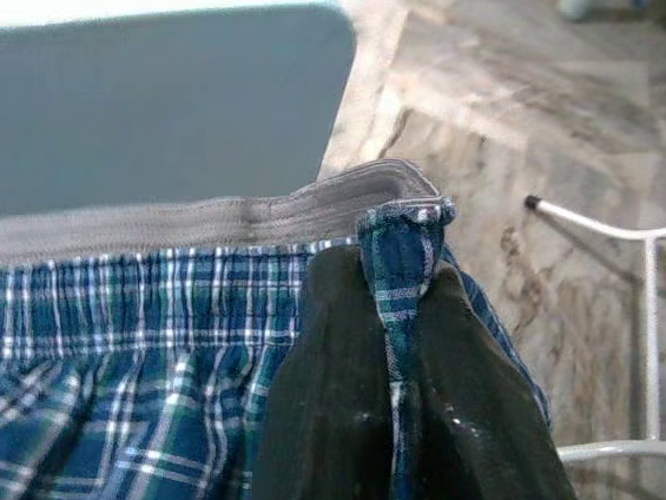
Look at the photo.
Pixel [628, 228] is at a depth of 102.2 cm.
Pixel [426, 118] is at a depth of 101.4 cm.
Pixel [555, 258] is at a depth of 94.6 cm.
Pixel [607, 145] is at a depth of 110.7 cm.
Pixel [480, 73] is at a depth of 110.5 cm.
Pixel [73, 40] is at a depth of 19.0 cm.
